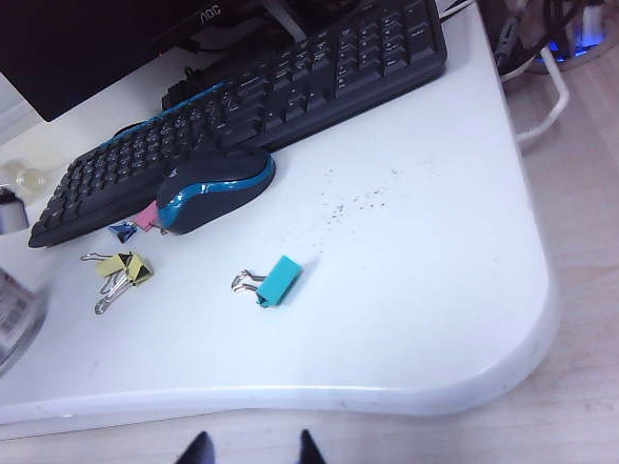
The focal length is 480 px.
### Would you disagree or agree that, from the camera's view, the blue mouse is not on the gripper's left?
(1) agree (2) disagree
2

### With a dark bar growing down from the image's top, would the teal clip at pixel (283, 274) stay uncovered longer than the blue mouse?
(1) yes (2) no
1

### Would taping a card over the right half of the image leave the blue mouse mostly uncovered?
(1) yes (2) no
1

